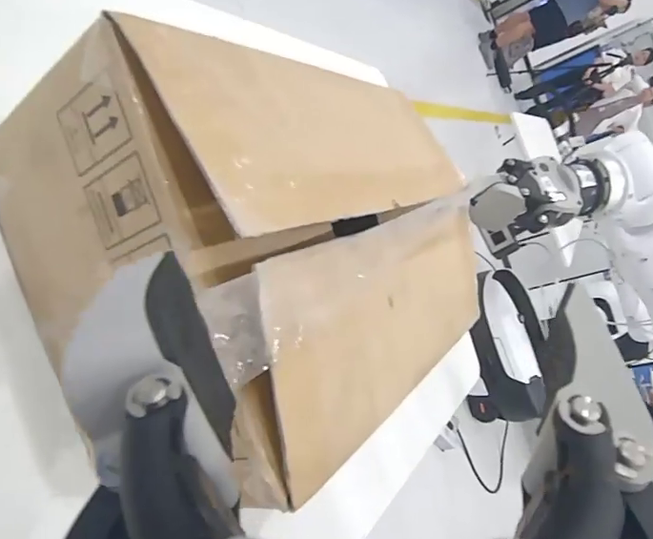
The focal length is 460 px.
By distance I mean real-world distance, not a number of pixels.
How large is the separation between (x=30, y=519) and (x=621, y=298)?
2023mm

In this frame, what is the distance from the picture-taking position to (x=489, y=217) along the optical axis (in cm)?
46.7

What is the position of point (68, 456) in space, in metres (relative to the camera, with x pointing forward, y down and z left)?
(0.291, 0.116, 0.160)

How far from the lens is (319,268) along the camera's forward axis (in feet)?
0.760

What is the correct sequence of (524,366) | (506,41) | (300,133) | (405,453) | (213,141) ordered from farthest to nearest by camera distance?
1. (506,41)
2. (524,366)
3. (405,453)
4. (300,133)
5. (213,141)

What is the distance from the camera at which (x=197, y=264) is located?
8.13 inches

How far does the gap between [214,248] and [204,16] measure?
381mm

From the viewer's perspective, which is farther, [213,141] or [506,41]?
[506,41]

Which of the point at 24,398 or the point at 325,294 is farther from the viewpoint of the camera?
the point at 24,398

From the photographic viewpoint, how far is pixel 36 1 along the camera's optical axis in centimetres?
35.4

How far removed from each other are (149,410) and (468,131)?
3.646 m

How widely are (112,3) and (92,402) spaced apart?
0.429 metres

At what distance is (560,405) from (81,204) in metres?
0.237

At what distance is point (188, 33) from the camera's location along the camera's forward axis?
23.3 centimetres

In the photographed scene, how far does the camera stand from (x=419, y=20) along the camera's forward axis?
310.6 cm

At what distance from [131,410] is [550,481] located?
76 millimetres

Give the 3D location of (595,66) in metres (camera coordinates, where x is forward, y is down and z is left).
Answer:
(4.146, -1.979, -2.589)

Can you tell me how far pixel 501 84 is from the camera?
174.05 inches

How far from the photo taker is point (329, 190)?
251 millimetres

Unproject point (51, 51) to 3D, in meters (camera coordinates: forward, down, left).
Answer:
(0.354, -0.161, 0.205)

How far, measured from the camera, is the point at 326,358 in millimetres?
232

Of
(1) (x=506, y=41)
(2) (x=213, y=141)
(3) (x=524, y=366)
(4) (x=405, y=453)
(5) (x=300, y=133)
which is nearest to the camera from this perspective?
(2) (x=213, y=141)

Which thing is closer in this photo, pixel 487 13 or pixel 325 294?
pixel 325 294
